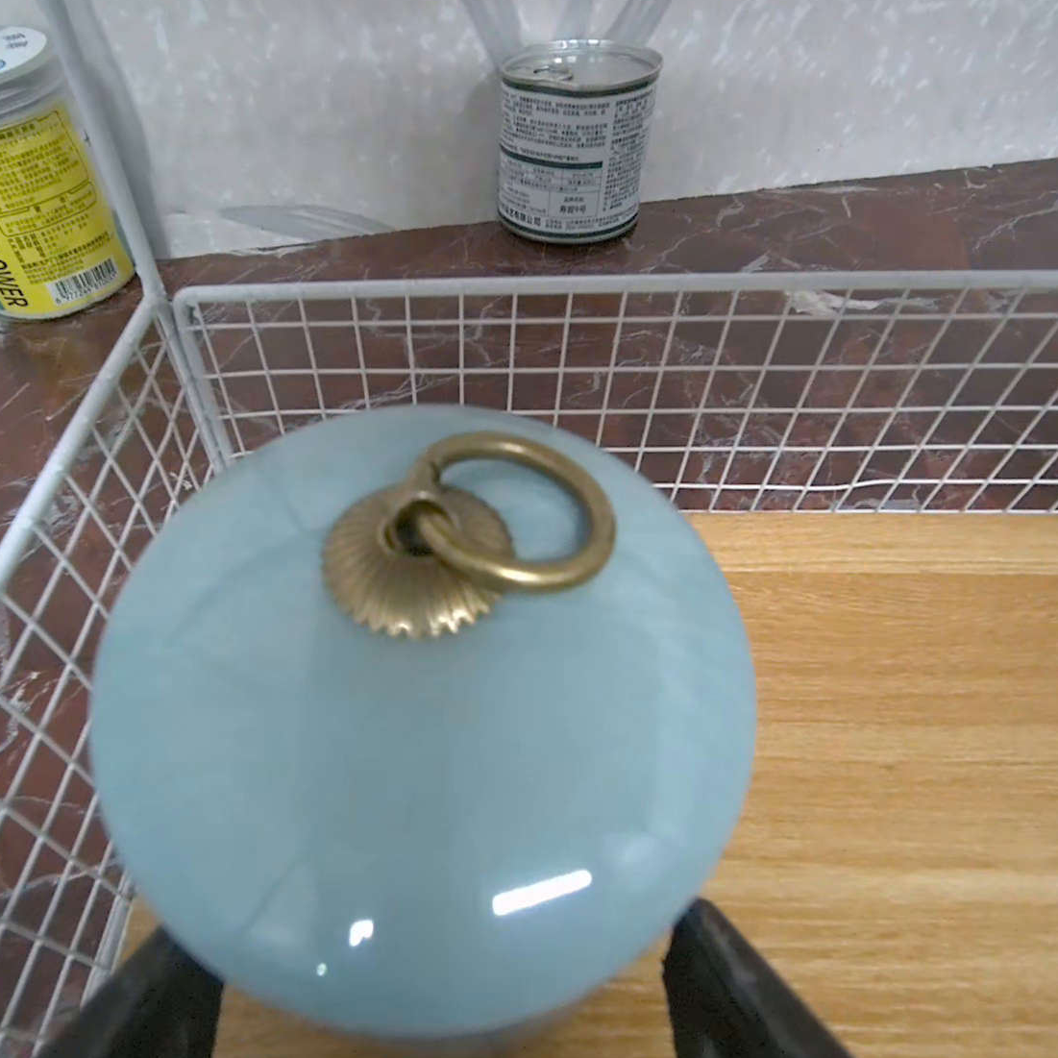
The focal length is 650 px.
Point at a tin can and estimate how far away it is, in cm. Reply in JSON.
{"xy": [574, 86], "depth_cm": 27.9}
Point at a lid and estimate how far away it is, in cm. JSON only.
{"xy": [478, 896], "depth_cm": 5.8}
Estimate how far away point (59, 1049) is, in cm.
6.8
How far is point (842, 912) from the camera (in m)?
0.137
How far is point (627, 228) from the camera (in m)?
0.329
